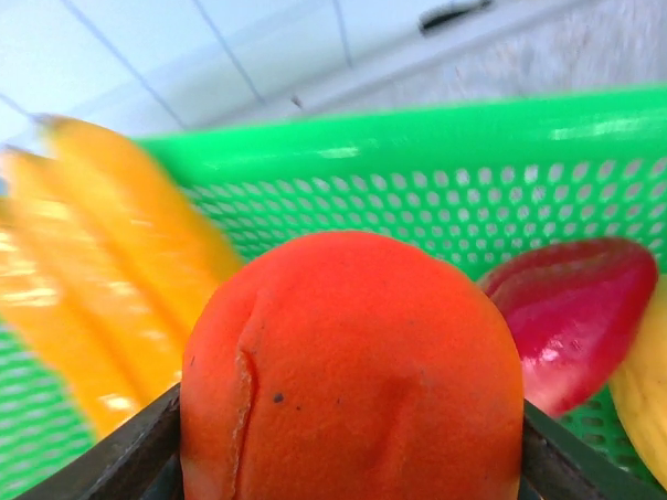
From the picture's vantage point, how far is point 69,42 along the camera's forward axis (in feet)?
0.79

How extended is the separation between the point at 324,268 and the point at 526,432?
44 mm

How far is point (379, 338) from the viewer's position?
0.07 m

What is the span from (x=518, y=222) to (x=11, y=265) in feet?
0.66

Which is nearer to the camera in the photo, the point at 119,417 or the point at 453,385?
the point at 453,385

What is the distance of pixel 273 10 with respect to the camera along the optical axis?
253 millimetres

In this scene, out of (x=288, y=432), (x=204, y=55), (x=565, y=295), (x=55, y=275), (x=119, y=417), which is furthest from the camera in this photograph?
(x=204, y=55)

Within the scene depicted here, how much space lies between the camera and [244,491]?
6.5 cm

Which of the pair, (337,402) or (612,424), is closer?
(337,402)

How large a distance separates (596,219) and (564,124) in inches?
1.88

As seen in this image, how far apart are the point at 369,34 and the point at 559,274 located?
21.0 cm

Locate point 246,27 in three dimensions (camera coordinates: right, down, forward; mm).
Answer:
(-53, -135, 259)

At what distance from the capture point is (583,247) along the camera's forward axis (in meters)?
0.16

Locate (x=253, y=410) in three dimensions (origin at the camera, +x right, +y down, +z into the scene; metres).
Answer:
(-0.013, 0.025, 0.068)

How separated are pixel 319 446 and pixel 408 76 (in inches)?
9.87

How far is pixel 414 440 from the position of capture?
6.6cm

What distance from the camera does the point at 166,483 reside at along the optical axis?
0.08 m

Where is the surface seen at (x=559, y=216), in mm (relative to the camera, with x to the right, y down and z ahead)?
(84, -12, 160)

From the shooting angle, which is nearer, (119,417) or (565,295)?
(565,295)

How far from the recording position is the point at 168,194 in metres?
0.16

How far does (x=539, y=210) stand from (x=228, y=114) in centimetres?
23.6

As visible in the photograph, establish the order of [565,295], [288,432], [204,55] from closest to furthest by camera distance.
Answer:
[288,432] < [565,295] < [204,55]

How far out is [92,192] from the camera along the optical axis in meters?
0.15
